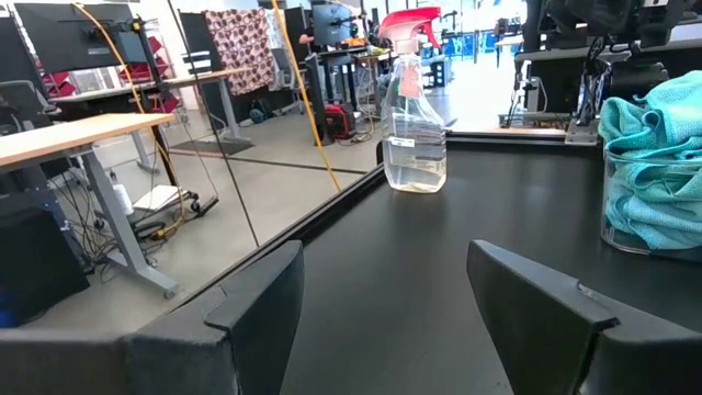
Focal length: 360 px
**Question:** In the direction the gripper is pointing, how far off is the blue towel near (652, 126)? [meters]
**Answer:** 0.278 meters

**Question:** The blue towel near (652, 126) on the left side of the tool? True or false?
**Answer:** false

